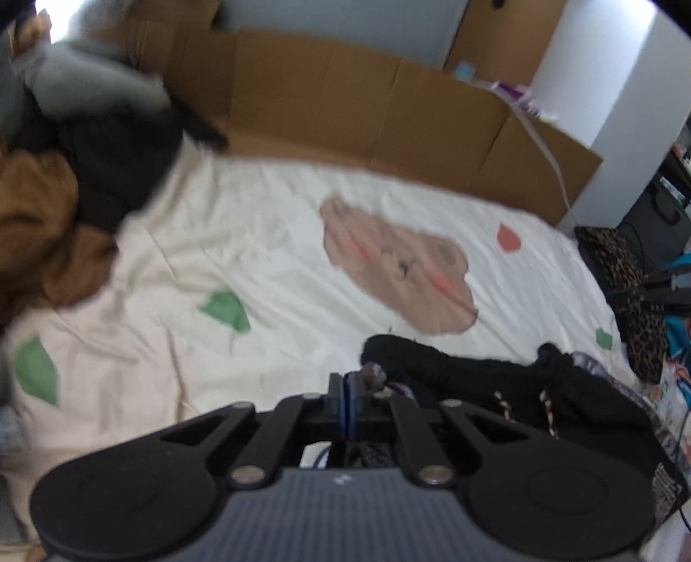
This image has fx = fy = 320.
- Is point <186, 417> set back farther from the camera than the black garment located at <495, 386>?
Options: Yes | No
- No
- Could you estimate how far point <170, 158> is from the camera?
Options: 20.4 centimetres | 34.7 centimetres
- 34.7 centimetres
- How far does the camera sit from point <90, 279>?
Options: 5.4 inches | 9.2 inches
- 9.2 inches
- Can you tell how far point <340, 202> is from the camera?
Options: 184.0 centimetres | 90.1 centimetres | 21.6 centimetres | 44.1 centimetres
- 44.1 centimetres
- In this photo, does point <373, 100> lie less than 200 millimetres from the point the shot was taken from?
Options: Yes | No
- No
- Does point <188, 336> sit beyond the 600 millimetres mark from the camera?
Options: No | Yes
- No
